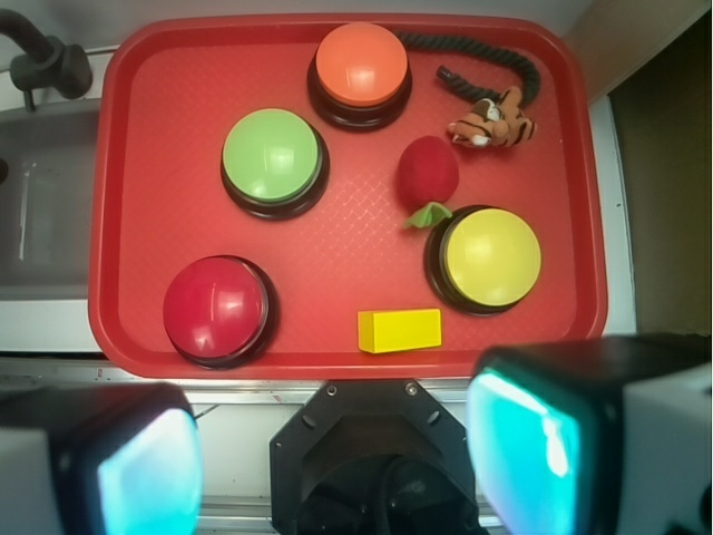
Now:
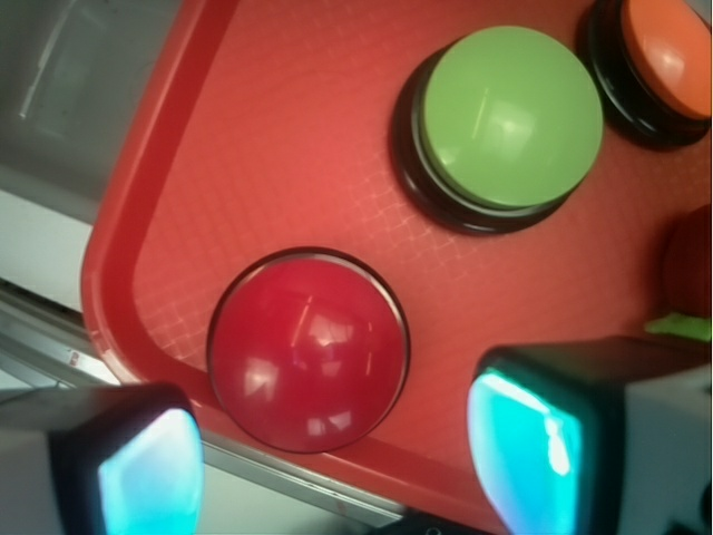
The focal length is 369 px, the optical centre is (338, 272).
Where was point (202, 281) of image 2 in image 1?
[156, 302]
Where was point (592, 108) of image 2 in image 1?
[306, 134]
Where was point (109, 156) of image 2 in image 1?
[83, 257]
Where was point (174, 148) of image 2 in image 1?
[116, 238]
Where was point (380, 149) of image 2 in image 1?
[224, 196]
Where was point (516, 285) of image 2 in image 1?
[324, 236]
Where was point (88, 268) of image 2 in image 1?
[91, 316]
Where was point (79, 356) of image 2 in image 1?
[103, 370]
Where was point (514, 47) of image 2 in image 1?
[257, 123]
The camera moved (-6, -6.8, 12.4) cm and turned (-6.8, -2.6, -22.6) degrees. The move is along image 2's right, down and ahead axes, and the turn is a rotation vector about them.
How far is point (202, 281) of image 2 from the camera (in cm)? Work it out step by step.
In image 1: (156, 302)
Lens distortion: small
Without the rotation = (156, 302) rotated by (6.8, 2.6, 22.6) degrees = (185, 191)
Parallax in y = 191 - 281 = -90 px
Pixels from centre = 191 - 272 = -81 px
Depth = (focal length * move down - pixels from centre * move ahead) / parallax = (369 * (-6.8) - (-81) * 12.4) / (-90) = (-2509.2 - (-1004.4)) / (-90) = -1504.8 / (-90) = 16.7 cm
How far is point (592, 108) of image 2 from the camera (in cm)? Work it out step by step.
In image 1: (306, 134)
Lens distortion: too large to triangulate
Depth: about 13.0 cm
